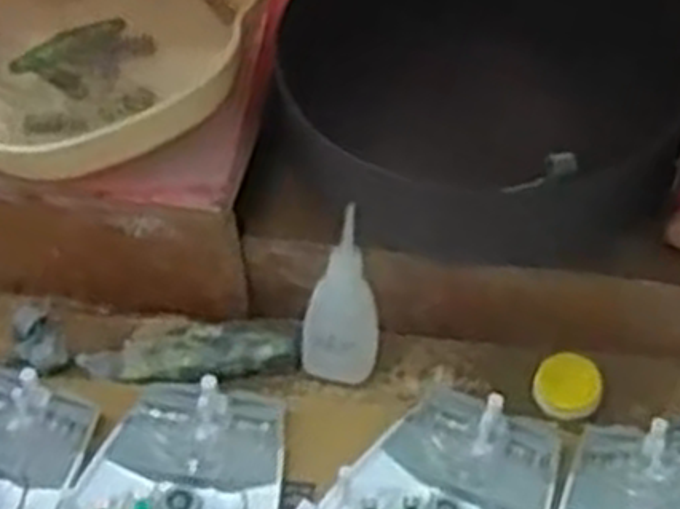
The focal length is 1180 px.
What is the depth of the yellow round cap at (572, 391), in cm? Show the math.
Edges: (531, 387), (604, 387)
Physical span ≈ 3.5 cm
Span in the image = 604 - 531 = 73 px
Depth = focal length · physical span / span in the image = 1180 · 3.5 / 73 = 56.6 cm
